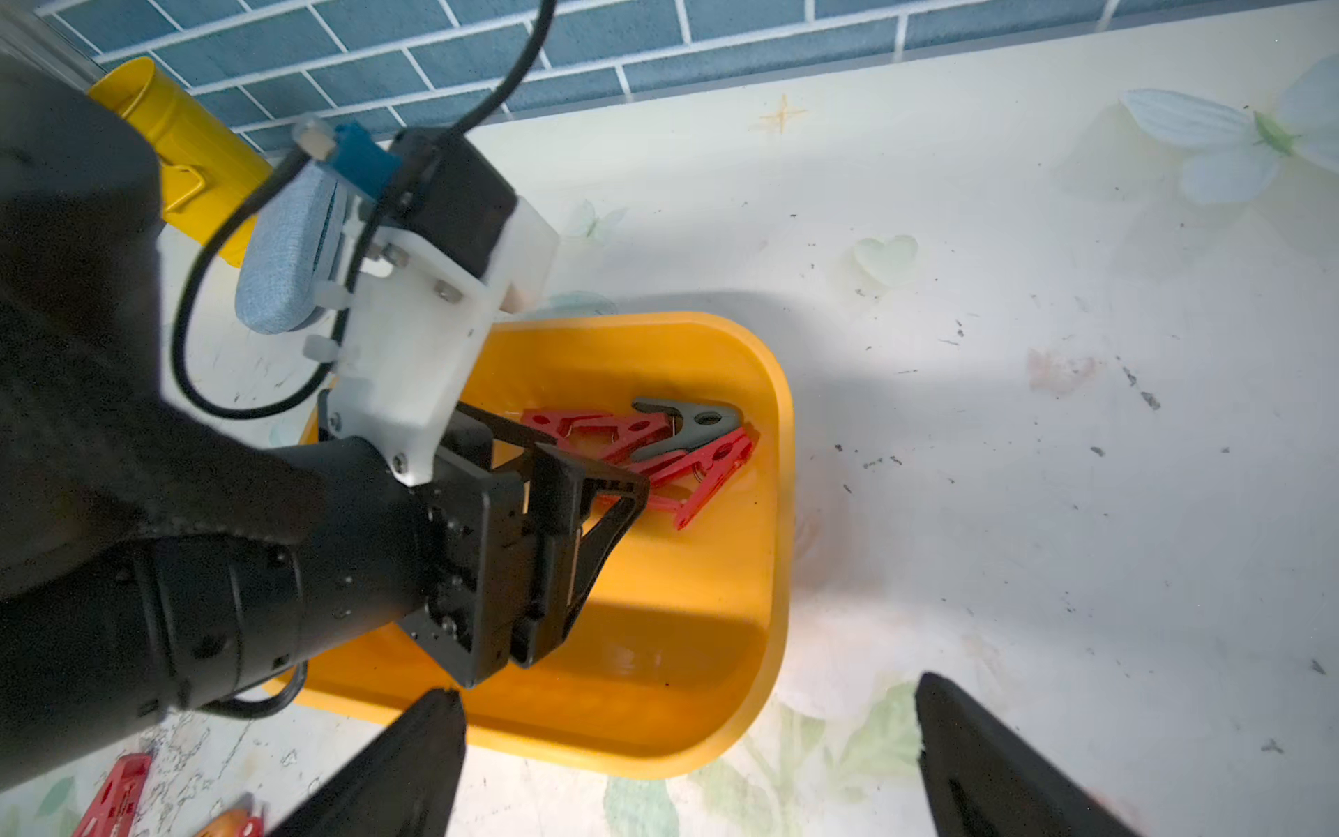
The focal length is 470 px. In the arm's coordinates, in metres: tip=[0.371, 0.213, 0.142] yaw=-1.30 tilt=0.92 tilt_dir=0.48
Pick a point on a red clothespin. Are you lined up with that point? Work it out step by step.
Red clothespin: pixel (123, 789)
Going straight down, the gripper lands at: (755, 683)
Gap right in the image ≈ -0.361 m
Gap up in the image ≈ -0.058 m
Image right, in the arm's axes = (cos(yaw), sin(yaw)) = (cos(-1.30), sin(-1.30)) = (0.267, -0.964)
Image up, in the arm's axes = (-sin(yaw), cos(yaw)) = (0.964, 0.267)
Move = gap right × image right + gap up × image up = -0.361 × (0.267, -0.964) + (-0.058) × (0.964, 0.267) = (-0.152, 0.333) m
New position = tip + move = (0.371, 0.213) + (-0.152, 0.333) = (0.219, 0.546) m
Length of the move = √((-0.152)² + 0.333²) = 0.366 m
Lined up (within 0.02 m)? 0.366 ≥ 0.02, so no
